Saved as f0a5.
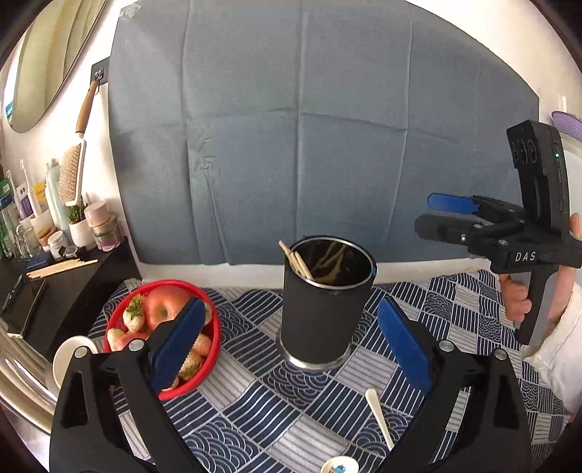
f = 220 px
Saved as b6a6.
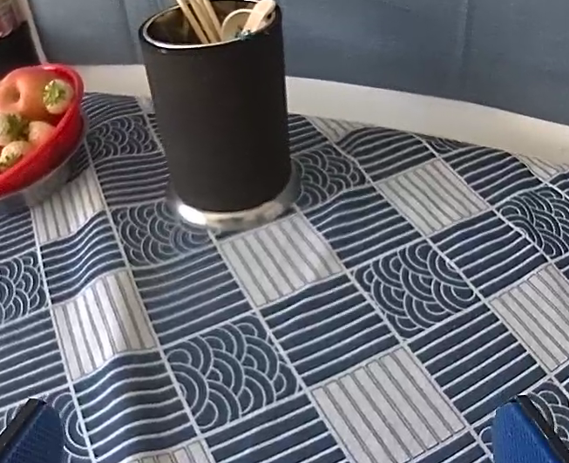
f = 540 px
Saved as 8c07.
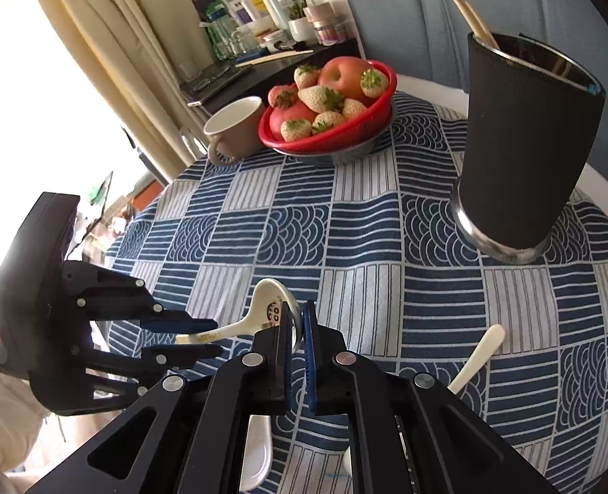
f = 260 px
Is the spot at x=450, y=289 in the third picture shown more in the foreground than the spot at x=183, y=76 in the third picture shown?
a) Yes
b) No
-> a
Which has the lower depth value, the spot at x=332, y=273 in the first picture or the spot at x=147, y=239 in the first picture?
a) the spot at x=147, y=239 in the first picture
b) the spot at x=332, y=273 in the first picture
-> b
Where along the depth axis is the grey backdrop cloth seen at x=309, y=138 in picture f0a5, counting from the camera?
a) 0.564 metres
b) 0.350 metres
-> b
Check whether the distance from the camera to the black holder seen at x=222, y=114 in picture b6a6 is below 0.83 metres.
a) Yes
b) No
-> a
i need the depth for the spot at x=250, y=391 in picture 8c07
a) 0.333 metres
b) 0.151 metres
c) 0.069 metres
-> c
